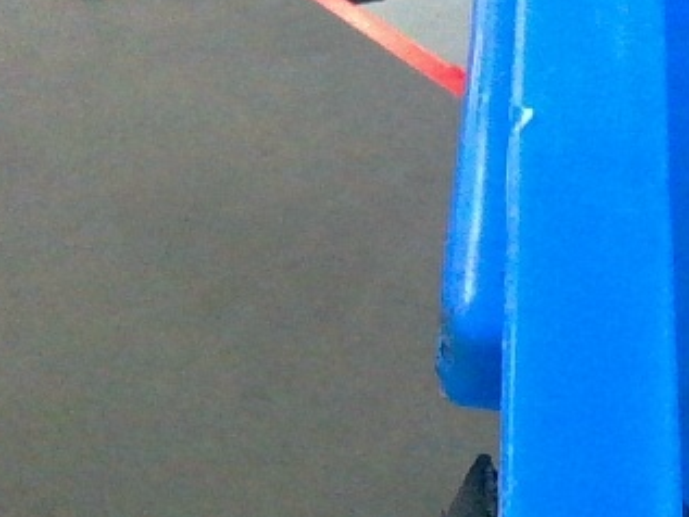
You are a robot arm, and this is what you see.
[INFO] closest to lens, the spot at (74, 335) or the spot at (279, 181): The spot at (74, 335)
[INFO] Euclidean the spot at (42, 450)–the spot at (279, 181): 11.2 inches
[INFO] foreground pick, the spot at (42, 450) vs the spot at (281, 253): The spot at (42, 450)
